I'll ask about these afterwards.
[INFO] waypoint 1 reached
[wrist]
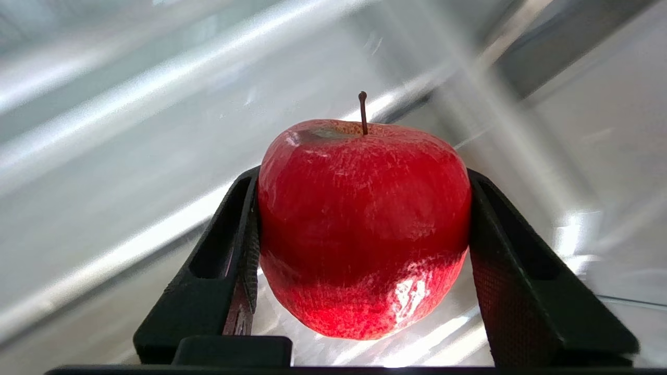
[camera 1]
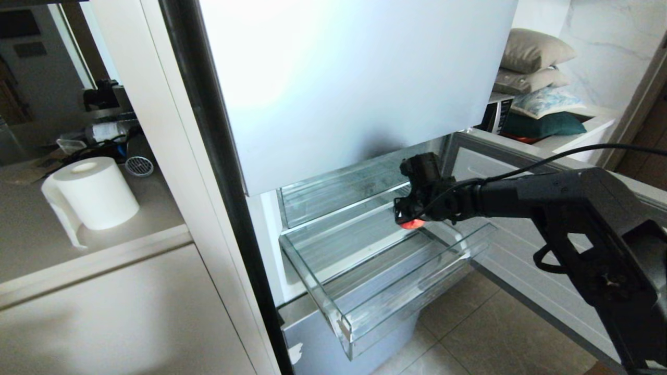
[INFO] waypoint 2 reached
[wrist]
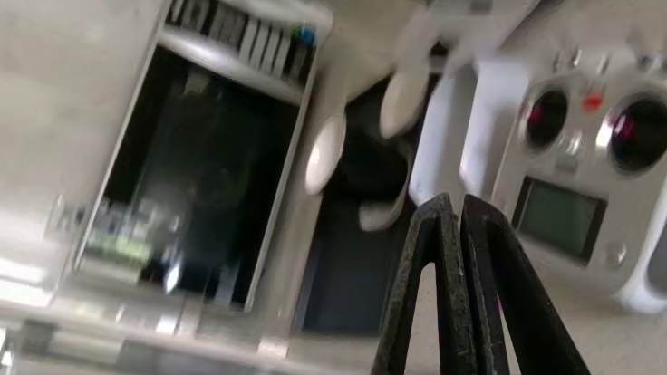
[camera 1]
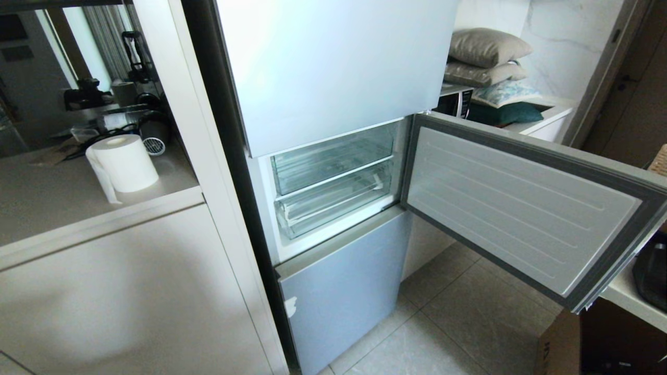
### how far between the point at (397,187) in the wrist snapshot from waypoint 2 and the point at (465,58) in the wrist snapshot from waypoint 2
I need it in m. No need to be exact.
Estimated: 0.16 m.

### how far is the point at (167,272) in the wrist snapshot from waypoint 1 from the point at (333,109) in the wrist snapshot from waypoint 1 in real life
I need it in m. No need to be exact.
0.21 m

